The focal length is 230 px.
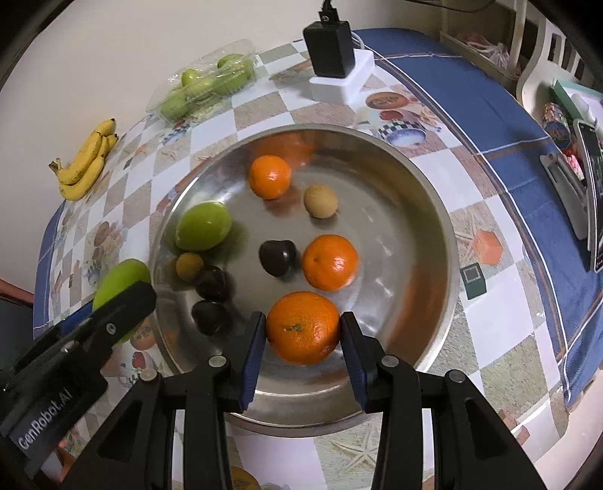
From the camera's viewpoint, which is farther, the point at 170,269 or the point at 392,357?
the point at 170,269

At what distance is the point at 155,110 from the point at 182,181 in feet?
0.53

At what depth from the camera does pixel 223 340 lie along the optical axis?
0.17 meters

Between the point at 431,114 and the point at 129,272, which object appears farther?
the point at 431,114

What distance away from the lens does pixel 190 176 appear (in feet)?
0.76

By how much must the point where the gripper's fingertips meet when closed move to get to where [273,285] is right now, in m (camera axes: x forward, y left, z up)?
(0.043, 0.021, 0.017)

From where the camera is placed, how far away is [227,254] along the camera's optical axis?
0.19 m

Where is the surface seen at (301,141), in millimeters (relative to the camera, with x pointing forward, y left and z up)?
(179, -1, 100)

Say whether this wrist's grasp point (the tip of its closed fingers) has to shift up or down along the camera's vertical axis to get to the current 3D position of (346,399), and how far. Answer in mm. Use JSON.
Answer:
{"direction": "down", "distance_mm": 50}

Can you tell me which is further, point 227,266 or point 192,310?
point 227,266

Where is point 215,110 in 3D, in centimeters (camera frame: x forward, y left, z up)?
(26.6, 12.2, 21.4)

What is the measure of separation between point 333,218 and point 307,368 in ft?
0.37

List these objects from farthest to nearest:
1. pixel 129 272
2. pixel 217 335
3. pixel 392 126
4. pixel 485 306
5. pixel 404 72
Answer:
pixel 404 72, pixel 392 126, pixel 217 335, pixel 485 306, pixel 129 272

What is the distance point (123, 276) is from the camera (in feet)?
0.34

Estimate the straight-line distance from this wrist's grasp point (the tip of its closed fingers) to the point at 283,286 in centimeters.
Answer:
4.6

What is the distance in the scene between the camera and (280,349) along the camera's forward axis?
4.13 inches

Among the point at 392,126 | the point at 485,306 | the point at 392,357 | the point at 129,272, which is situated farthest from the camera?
the point at 392,126

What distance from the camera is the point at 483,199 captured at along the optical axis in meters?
0.15

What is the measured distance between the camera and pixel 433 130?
7.04 inches

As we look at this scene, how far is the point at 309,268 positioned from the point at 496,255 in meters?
0.15

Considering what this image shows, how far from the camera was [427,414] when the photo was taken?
0.361 feet

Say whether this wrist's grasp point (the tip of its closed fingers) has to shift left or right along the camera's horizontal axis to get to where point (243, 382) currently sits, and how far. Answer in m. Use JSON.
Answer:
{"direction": "left", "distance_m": 0.020}

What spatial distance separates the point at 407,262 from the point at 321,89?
205 mm

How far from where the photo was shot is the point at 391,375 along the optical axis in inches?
2.63

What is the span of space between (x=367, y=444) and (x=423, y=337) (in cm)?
8.9

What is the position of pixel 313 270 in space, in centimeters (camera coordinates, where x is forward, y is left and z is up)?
(13.9, -0.8, -0.7)

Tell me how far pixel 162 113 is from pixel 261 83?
15.9cm
